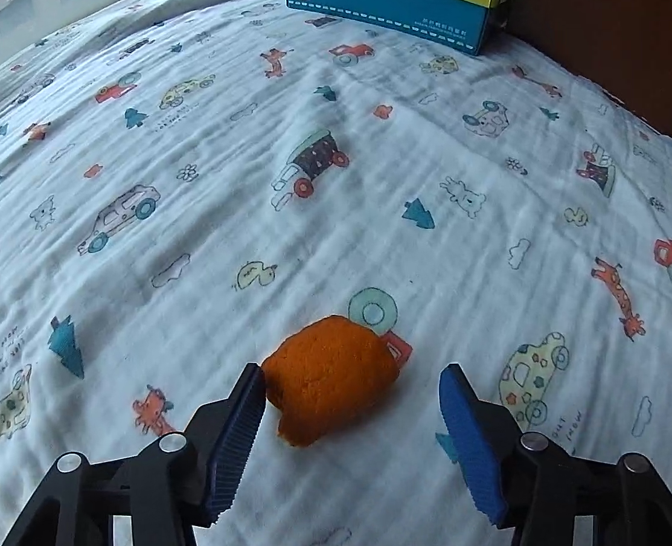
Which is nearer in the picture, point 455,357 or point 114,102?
point 455,357

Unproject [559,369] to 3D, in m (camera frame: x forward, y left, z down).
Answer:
(0.136, -0.097, 0.042)

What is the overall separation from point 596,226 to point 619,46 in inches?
9.30

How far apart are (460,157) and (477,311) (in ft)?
0.326

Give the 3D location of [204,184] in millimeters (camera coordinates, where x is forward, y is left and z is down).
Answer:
(184, 69, -47)

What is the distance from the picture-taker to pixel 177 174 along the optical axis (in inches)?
7.43

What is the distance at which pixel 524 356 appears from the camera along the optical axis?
5.52 inches

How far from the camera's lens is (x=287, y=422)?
11.4 centimetres

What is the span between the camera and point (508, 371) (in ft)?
0.450

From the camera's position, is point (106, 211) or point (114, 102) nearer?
point (106, 211)

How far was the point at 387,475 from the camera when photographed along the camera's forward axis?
116 millimetres

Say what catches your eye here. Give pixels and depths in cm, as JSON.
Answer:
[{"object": "sheet", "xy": [230, 139], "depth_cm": 20.4}, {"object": "orange peel", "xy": [333, 380], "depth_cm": 11.6}]

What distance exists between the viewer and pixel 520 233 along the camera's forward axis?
174 mm

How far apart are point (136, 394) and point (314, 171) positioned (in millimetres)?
136

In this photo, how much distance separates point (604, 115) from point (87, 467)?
0.391 metres

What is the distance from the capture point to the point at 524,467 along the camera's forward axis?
6.7cm

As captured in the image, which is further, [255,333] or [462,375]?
[255,333]

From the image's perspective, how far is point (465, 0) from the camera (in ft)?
0.789
